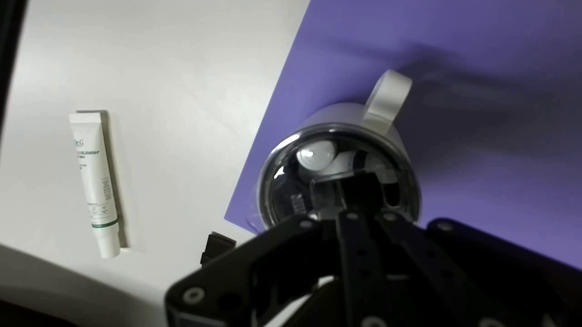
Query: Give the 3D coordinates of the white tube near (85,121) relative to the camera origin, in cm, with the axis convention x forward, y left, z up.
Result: [30.5, 18.9, 4.0]
